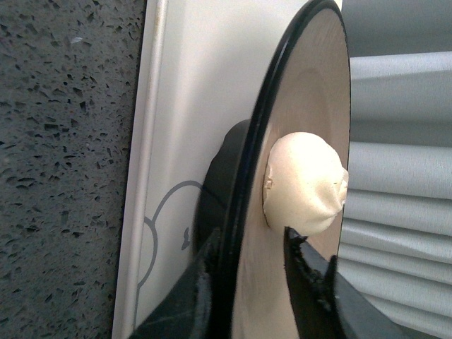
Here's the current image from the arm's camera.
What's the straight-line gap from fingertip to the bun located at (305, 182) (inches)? The bun located at (305, 182) is 1.9 inches away.
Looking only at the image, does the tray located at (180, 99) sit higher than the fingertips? Yes.
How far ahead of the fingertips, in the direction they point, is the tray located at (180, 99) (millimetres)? Roughly 48 millimetres ahead of the tips.
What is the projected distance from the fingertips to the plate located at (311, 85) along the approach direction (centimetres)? Around 8.9 centimetres to go.
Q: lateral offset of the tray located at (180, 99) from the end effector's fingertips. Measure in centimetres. Should be 2.8 centimetres left.
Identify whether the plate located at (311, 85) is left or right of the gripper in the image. Going by the photo, right.
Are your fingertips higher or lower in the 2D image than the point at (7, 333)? In the 2D image, the fingertips appear higher than the point at (7, 333).
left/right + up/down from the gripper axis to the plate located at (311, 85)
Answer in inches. The gripper should go 1.6 inches right and 1.3 inches up.
